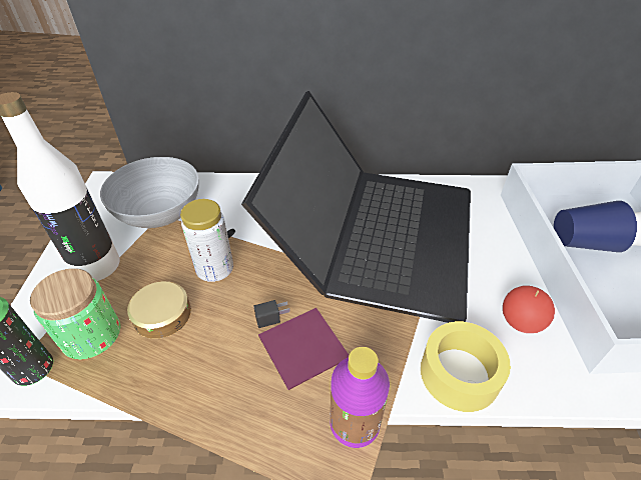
<question>please estimate depth for the point at (85, 301)
Answer in cm.</question>
<answer>Around 57 cm.</answer>
<question>200 cm: is the can seen at (159, 309) farther than that from the camera? Return a boolean.</question>
<answer>False</answer>
<question>Between the plug seen at (268, 313) and the point at (550, 173), which is further from where the shot was taken?</question>
<answer>The point at (550, 173).</answer>
